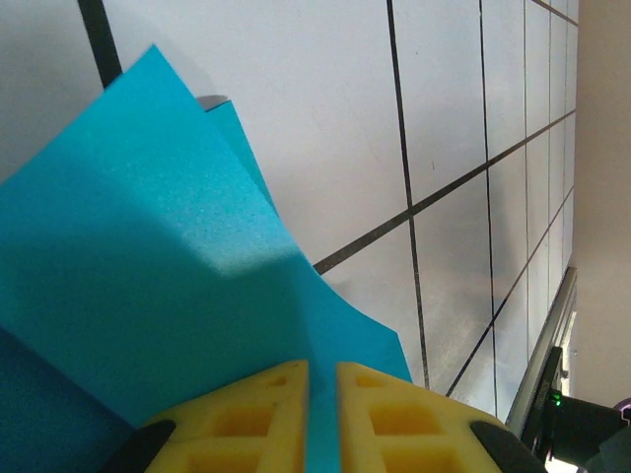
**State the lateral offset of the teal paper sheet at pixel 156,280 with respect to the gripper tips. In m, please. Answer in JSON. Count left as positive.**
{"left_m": 0.030}

